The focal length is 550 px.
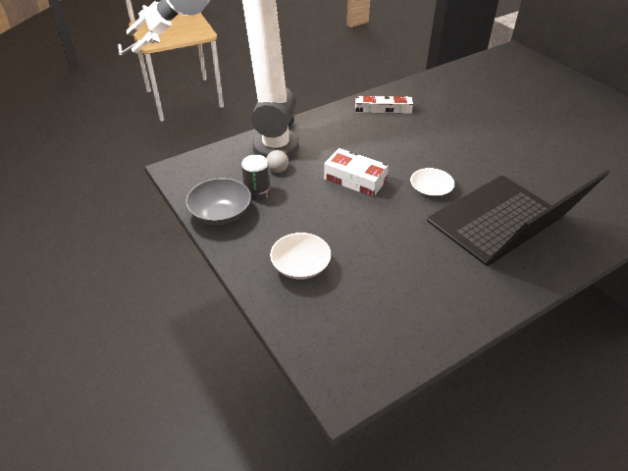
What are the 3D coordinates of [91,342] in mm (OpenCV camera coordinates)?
(-886, 428, 2169)

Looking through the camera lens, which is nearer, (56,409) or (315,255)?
(315,255)

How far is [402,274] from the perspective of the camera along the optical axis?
134.4cm

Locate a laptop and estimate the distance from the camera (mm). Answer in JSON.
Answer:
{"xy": [501, 217], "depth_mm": 1475}

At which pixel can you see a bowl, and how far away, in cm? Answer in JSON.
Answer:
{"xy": [300, 255], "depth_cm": 138.3}

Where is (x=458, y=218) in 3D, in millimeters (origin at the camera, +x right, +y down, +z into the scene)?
(388, -46, 1472)

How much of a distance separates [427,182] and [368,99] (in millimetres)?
430

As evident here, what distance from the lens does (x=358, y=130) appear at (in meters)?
1.795

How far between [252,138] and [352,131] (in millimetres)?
326

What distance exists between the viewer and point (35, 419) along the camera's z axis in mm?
1936

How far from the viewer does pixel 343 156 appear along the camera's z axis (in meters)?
1.595

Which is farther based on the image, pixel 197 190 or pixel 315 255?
pixel 197 190

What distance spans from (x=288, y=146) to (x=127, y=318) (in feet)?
3.610

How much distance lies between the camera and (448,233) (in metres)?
1.431

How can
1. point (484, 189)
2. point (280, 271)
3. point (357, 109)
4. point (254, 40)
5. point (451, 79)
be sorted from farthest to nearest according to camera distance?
point (451, 79) > point (357, 109) > point (484, 189) > point (254, 40) > point (280, 271)

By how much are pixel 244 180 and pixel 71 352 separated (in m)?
1.166

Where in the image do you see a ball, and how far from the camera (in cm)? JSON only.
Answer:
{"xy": [278, 161], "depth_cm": 158.3}

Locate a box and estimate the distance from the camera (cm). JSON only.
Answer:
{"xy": [383, 104], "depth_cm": 184.7}

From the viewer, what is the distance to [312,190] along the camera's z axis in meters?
1.572

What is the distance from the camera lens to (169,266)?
2.465m

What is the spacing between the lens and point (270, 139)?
164.6 cm
